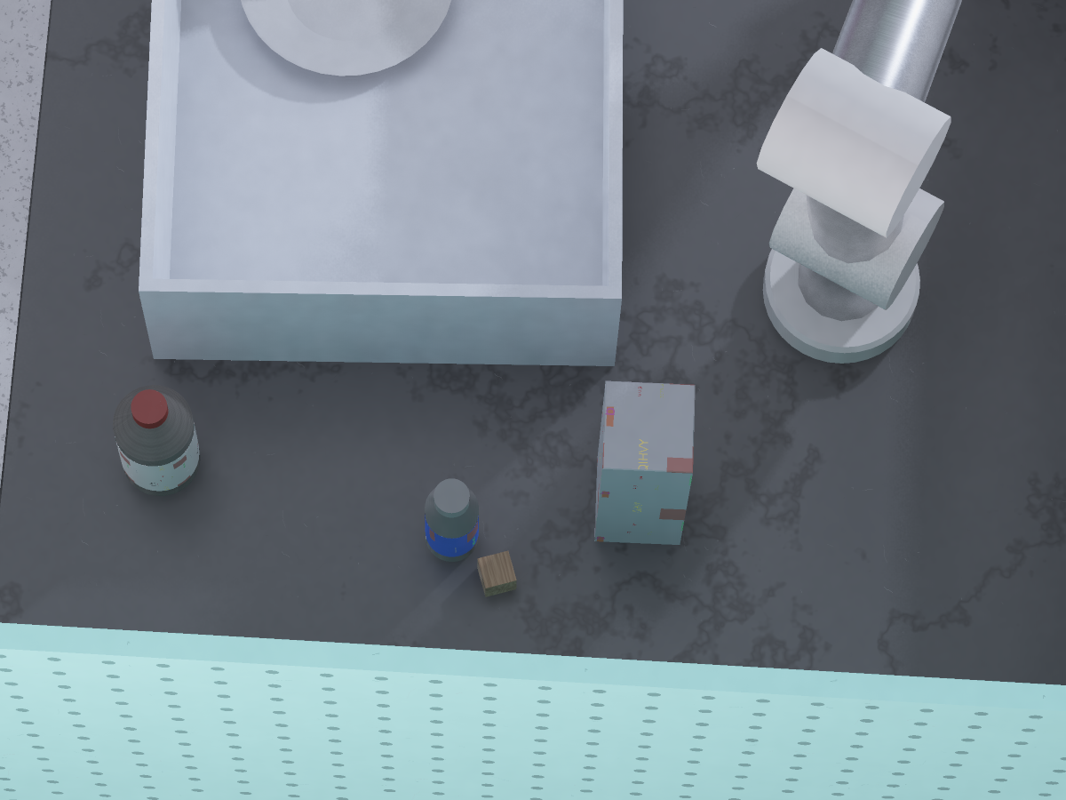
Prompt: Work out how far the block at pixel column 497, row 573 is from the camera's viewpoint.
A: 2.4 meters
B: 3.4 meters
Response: B: 3.4 meters

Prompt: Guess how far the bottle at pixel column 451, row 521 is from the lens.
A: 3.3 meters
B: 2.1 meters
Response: A: 3.3 meters

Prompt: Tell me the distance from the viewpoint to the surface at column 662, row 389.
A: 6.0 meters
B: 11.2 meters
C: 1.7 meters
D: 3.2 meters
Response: D: 3.2 meters

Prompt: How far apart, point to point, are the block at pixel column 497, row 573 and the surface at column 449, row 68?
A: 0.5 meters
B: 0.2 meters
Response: A: 0.5 meters

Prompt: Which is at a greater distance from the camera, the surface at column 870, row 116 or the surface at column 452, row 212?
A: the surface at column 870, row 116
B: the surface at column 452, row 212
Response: B: the surface at column 452, row 212

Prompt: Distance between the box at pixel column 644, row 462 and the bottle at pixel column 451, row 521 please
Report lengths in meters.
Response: 0.2 meters.

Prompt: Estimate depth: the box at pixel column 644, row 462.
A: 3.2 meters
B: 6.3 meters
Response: A: 3.2 meters

